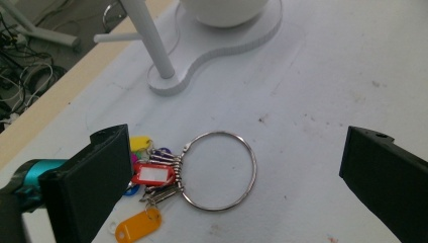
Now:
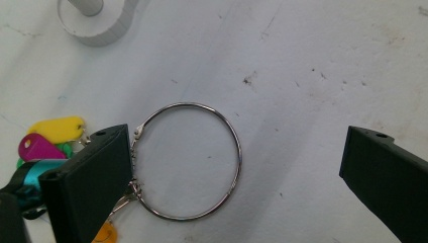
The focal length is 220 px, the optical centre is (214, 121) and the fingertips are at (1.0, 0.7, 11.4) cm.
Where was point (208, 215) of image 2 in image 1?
[231, 208]
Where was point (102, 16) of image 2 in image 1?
[172, 79]
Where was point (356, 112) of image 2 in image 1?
[337, 143]
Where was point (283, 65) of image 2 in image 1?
[285, 111]
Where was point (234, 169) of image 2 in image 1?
[251, 177]
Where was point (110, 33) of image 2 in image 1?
[176, 88]
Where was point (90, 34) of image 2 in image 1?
[164, 88]
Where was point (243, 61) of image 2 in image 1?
[259, 108]
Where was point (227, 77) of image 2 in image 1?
[248, 117]
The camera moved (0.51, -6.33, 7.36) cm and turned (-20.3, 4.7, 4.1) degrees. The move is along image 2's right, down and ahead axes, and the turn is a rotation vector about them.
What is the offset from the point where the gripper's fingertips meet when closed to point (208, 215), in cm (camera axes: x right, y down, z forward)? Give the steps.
Match in image 1: (231, 208)
Lens distortion: small
Without the rotation = (231, 208) rotated by (20.3, -4.7, -4.1) degrees = (215, 125)
Parallax in y = 125 - 215 = -90 px
Pixels from centre = 125 - 121 = 4 px
Depth = (focal length · move down - pixels from centre · move ahead) / parallax = (220 · (-6.33) - 4 · 7.36) / (-90) = (-1392.6 - 29.44) / (-90) = -1422.04 / (-90) = 15.8 cm
Right of the camera = (x - centre x) · depth / focal length = (208 - 214) · 15.8 / 220 = -0.4 cm
Down from the camera = (y - centre y) · depth / focal length = (215 - 121) · 15.8 / 220 = 6.8 cm
From the fingertips = (right, down, depth) - fingertips = (-0.4, 6.8, 15.8) - (1.0, 0.7, 11.4) = (-1.4, 6.1, 4.4) cm
Is that point where the fingertips would close? no
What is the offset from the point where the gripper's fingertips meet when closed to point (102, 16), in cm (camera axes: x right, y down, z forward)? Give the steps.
Match in image 1: (172, 79)
Lens distortion: small
Without the rotation = (172, 79) rotated by (20.3, -4.7, -4.1) degrees = (139, -9)
Parallax in x = 139 - 102 = 37 px
Pixels from centre = 139 - 214 = -75 px
Depth = (focal length · move right - pixels from centre · move ahead) / parallax = (220 · 0.51 - (-75) · 7.36) / 37 = (112.2 - (-552)) / 37 = 664.2 / 37 = 18.0 cm
Right of the camera = (x - centre x) · depth / focal length = (102 - 214) · 18.0 / 220 = -9.2 cm
Down from the camera = (y - centre y) · depth / focal length = (16 - 121) · 18.0 / 220 = -8.6 cm
From the fingertips = (right, down, depth) - fingertips = (-9.2, -8.6, 18.0) - (1.0, 0.7, 11.4) = (-10.2, -9.3, 6.6) cm
Is that point where the fingertips would close? no
